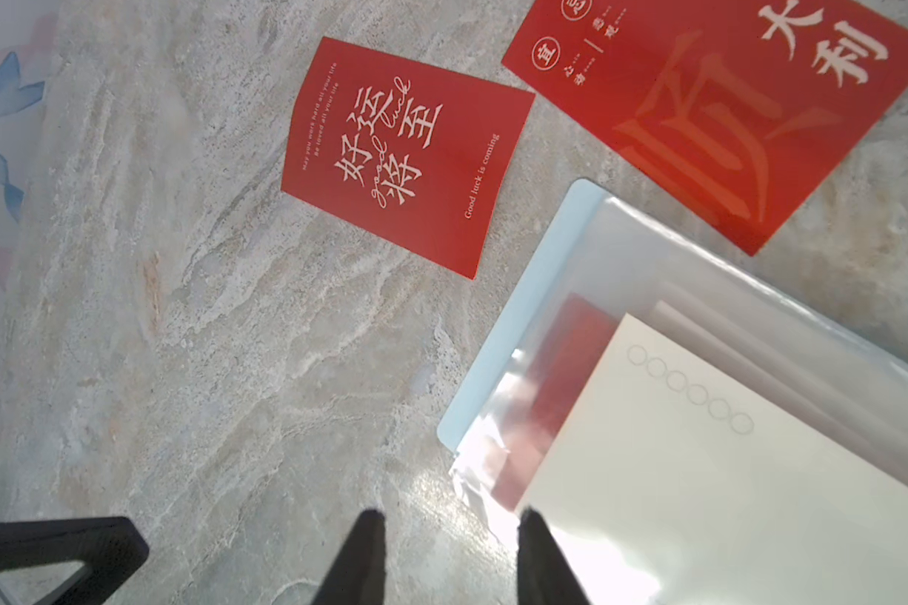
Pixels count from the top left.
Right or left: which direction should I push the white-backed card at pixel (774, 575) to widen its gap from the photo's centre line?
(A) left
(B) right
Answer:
(B)
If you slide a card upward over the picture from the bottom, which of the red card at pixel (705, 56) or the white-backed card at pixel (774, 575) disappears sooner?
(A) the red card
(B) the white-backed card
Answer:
(B)
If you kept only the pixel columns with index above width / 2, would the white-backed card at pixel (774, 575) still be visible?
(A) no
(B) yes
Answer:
(B)
